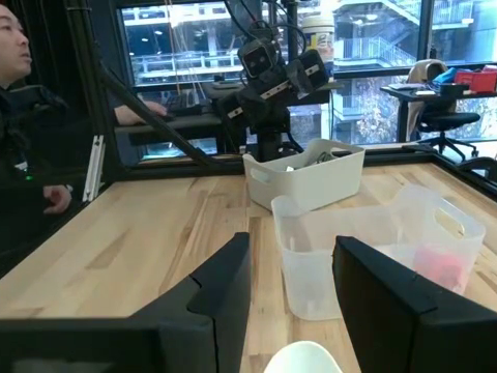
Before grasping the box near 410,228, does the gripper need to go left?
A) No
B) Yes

A)

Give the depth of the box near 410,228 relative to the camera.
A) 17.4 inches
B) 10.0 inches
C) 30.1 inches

A)

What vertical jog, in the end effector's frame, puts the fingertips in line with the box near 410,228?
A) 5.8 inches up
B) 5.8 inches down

B)

